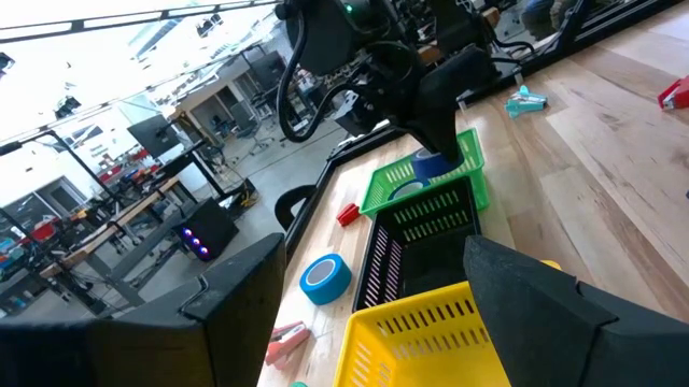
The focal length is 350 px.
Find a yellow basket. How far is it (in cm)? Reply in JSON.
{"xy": [417, 343], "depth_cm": 27.1}
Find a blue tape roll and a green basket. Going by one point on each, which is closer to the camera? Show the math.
Blue tape roll: at (326, 277), depth ~ 40.7 cm
Green basket: at (391, 175), depth ~ 50.0 cm
Comparison: 40.7 < 50.0
Closer to the camera: blue tape roll
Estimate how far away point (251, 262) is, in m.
0.083
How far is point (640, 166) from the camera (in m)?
0.320
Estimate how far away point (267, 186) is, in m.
4.026
